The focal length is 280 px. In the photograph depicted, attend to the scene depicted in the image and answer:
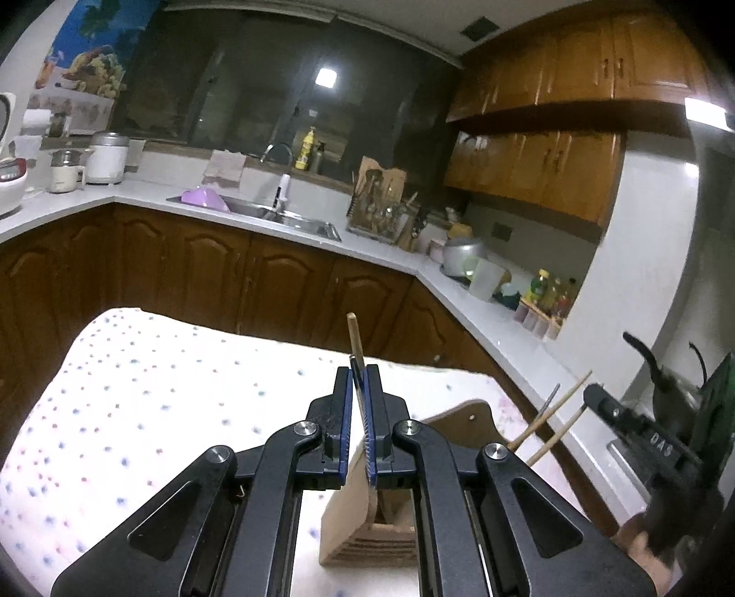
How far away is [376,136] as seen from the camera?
1585 mm

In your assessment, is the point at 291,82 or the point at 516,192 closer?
the point at 516,192

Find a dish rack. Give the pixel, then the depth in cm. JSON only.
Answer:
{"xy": [377, 216], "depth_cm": 146.7}

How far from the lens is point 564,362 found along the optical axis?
726mm

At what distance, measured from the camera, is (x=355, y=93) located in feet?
4.784

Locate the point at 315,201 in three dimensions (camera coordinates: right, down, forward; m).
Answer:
(-0.218, -0.568, 1.533)

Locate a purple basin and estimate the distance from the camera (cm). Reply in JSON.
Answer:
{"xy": [205, 200], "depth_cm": 110.6}

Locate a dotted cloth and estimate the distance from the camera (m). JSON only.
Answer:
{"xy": [138, 413], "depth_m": 0.238}

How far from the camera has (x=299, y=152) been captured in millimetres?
1503

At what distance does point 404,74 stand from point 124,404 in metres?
2.115

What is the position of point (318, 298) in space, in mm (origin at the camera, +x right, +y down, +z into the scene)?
(-152, -16, 1206)

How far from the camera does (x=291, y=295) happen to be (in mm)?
1181

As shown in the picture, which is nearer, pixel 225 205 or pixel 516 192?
pixel 516 192

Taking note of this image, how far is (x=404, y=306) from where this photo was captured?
4.183 ft

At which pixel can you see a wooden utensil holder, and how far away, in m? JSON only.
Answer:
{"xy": [349, 510], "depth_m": 0.160}

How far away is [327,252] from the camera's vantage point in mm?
1132

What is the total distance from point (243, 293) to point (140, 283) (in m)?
0.520

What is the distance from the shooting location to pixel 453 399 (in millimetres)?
481

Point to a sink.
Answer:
(276, 216)

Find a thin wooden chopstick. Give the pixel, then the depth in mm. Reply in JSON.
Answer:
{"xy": [355, 338], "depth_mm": 140}

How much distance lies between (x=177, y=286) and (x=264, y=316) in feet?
1.388

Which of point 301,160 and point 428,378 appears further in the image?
point 301,160

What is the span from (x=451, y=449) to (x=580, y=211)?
102.5 centimetres
